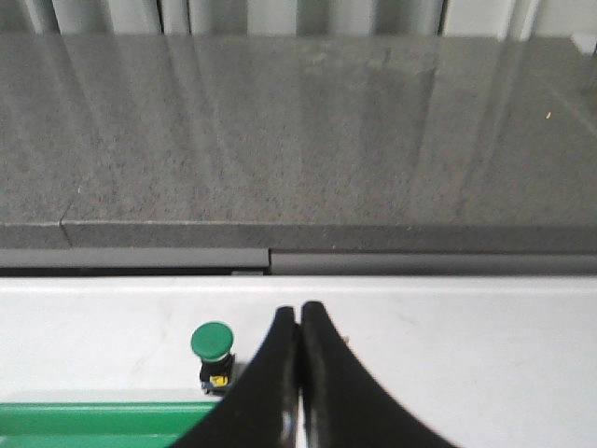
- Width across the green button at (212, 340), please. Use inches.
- Approximately 1.5 in.
